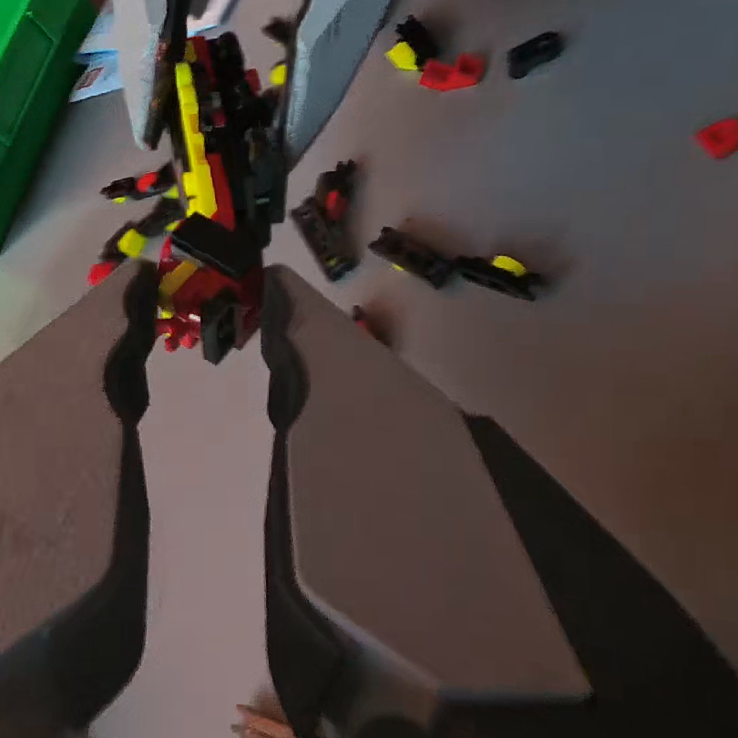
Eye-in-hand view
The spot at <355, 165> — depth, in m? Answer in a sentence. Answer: The camera depth at the spot at <355, 165> is 0.236 m.
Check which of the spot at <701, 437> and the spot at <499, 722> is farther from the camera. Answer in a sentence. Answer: Out of the spot at <701, 437> and the spot at <499, 722>, the one further from the camera is the spot at <701, 437>.
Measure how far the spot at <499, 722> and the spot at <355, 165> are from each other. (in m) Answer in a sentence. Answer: The Euclidean distance from the spot at <499, 722> to the spot at <355, 165> measures 0.195 m.
